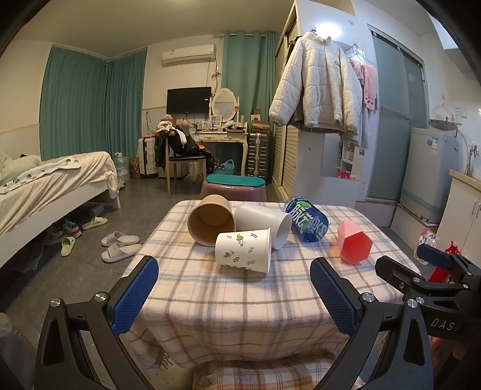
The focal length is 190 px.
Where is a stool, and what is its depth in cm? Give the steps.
Location: (244, 188)
Opposite edges: (202, 185), (265, 190)
Size in the image = sqrt((265 - 202)**2 + (190 - 185)**2) = 63 px
True size ~ 31.8 cm
Depth = focal length * true size / size in the image = 190 * 31.8 / 63 = 95.9 cm
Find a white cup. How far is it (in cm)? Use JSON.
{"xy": [251, 217], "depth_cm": 34.9}
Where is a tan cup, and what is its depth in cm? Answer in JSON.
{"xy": [212, 217], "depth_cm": 40.4}
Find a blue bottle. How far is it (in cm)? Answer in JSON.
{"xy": [309, 222], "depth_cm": 34.2}
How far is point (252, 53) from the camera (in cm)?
218.2
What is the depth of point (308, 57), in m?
0.86
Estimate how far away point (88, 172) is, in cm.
116.1
